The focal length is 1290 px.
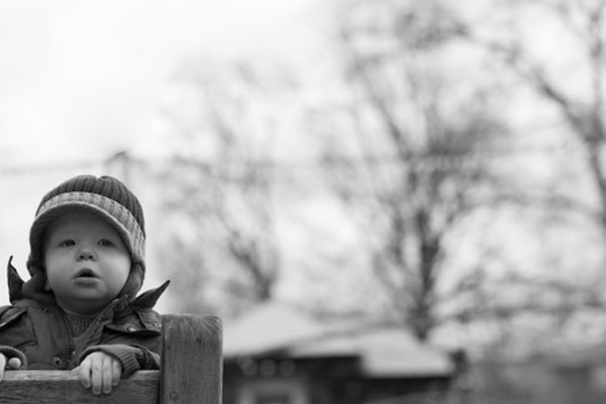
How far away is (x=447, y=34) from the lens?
2552cm

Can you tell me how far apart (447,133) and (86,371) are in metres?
34.5

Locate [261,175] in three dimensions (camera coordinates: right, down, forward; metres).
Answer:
(-1.04, -0.66, 32.64)

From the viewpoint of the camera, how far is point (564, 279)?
3119cm

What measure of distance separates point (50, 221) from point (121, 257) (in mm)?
159

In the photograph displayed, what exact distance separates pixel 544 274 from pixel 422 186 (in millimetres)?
5724

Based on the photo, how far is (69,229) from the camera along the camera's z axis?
2559 mm

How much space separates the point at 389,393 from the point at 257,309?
8.82 feet

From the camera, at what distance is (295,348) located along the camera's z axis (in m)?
20.0

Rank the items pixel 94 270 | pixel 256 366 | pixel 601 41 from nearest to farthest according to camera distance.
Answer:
pixel 94 270, pixel 256 366, pixel 601 41

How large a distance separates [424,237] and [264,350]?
59.4 ft

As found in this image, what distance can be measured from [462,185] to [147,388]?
110ft

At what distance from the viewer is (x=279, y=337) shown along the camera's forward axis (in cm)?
2016

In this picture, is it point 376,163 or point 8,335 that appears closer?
point 8,335

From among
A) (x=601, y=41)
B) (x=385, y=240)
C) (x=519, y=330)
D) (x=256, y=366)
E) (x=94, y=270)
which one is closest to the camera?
(x=94, y=270)

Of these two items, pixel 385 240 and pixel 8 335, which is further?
pixel 385 240

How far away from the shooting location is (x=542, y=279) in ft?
90.0

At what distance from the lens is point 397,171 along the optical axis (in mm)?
37463

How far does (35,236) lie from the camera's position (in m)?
2.62

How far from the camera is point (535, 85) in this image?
2457cm

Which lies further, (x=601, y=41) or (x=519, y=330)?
(x=519, y=330)

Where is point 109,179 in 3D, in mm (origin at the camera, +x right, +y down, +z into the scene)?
(-396, -45, 2645)

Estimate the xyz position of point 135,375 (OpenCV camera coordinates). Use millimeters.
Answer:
(-254, 262, 1949)
